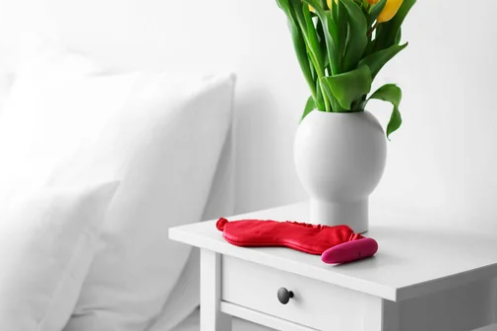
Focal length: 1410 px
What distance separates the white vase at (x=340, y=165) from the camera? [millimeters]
The camera is 1935 mm from the white vase at (x=340, y=165).
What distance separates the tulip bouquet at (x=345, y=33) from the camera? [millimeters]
The camera is 1927 mm from the tulip bouquet at (x=345, y=33).
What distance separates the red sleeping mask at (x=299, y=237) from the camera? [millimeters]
The camera is 1905 mm from the red sleeping mask at (x=299, y=237).
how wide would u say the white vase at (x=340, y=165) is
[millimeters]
122 mm
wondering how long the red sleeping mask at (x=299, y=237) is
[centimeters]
Roughly 21.8 cm.
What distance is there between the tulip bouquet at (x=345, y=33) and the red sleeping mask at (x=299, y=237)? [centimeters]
Straight line: 28.7 cm.
